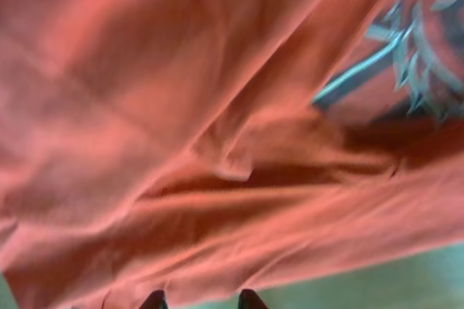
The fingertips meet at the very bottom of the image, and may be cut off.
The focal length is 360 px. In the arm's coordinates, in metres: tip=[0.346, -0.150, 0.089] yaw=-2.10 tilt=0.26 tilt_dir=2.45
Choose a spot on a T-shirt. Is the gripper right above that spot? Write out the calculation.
T-shirt: pixel (147, 167)
Spot straight below the gripper: (212, 141)
Offset right in the image ≈ -0.028 m
Offset up in the image ≈ -0.012 m
Image right, in the arm's axes = (cos(yaw), sin(yaw)) = (cos(-2.10), sin(-2.10)) = (-0.505, -0.863)
Image up, in the arm's axes = (-sin(yaw), cos(yaw)) = (0.863, -0.505)
Move = offset right · image right + offset up · image up = -0.028 · (-0.505, -0.863) + (-0.012) · (0.863, -0.505) = (0.004, 0.030) m
Goal = tip + move = (0.346, -0.150) + (0.004, 0.030) = (0.350, -0.120) m
Length of the move = √(0.004² + 0.030²) = 0.030 m
Lined up (within 0.02 m)? 0.030 ≥ 0.02, so no
